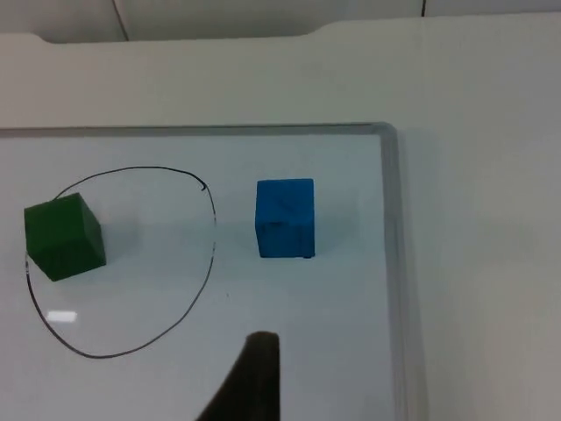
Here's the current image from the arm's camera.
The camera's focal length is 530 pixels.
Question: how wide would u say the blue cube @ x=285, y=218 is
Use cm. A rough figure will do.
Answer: about 5 centimetres

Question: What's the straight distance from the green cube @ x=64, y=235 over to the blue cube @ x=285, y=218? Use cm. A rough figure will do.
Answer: about 18 centimetres

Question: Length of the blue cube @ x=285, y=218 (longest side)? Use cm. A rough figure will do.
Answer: about 7 centimetres

